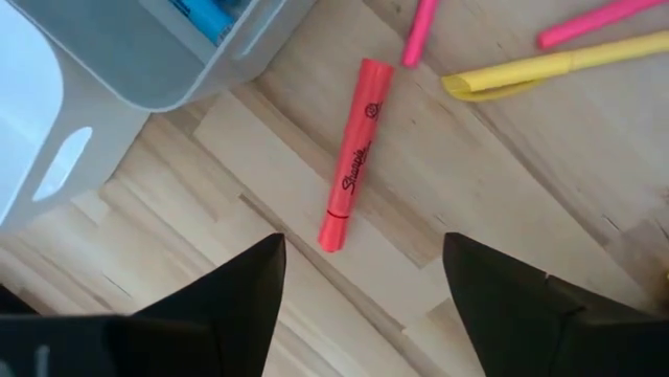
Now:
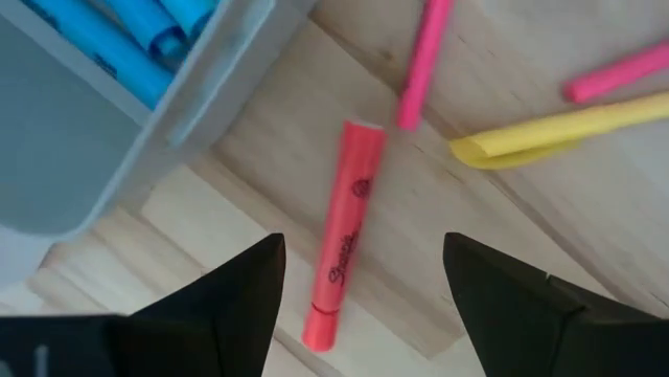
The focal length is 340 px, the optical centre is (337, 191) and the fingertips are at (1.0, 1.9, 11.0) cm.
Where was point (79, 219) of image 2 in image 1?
[174, 100]
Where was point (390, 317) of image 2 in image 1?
[389, 229]
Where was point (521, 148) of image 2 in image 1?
[499, 84]
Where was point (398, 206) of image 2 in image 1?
[401, 134]
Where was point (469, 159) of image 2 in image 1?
[457, 92]
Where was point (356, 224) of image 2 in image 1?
[367, 141]
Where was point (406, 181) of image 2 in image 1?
[407, 112]
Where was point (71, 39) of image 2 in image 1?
out of view
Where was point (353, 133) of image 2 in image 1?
[368, 67]
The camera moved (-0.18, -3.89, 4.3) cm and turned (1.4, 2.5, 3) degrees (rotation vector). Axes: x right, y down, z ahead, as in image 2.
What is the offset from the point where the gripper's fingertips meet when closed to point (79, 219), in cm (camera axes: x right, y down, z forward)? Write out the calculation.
Match in image 1: (174, 100)
Lens distortion: small
Without the rotation = (174, 100) rotated by (-1.4, -2.5, -3) degrees = (152, 116)
Shift in y = 116 − 219 = -103 px
Pixels from centre = 116 − 191 = -75 px
Depth = (focal length × move down − pixels from centre × move ahead) / shift = (340 × (-3.89) − (-75) × 4.3) / (-103) = (-1322.6 − (-322.5)) / (-103) = -1000.1 / (-103) = 9.7 cm
Right of the camera = (x − centre x) × depth / focal length = (79 − 337) × 9.7 / 340 = -7.4 cm
Down from the camera = (y − centre y) × depth / focal length = (219 − 191) × 9.7 / 340 = 0.8 cm
Offset = (right, down, depth) − fingertips = (-7.4, 0.8, 9.7) − (1.0, 1.9, 11.0) = (-8.4, -1.1, -1.3) cm
Between the fingers? no
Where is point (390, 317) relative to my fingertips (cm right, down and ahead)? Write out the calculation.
Match in image 1: (389, 229)
Lens distortion: small
Without the rotation = (389, 229) rotated by (-1.4, -2.5, -3) degrees = (376, 235)
Shift in y = 235 − 317 = -82 px
Pixels from centre = 235 − 191 = 44 px
Depth = (focal length × move down − pixels from centre × move ahead) / shift = (340 × (-3.89) − 44 × 4.3) / (-82) = (-1322.6 − 189.2) / (-82) = -1511.8 / (-82) = 18.4 cm
Right of the camera = (x − centre x) × depth / focal length = (390 − 337) × 18.4 / 340 = 2.9 cm
Down from the camera = (y − centre y) × depth / focal length = (317 − 191) × 18.4 / 340 = 6.8 cm
Offset = (right, down, depth) − fingertips = (2.9, 6.8, 18.4) − (1.0, 1.9, 11.0) = (1.9, 4.9, 7.4) cm
Between the fingers? no
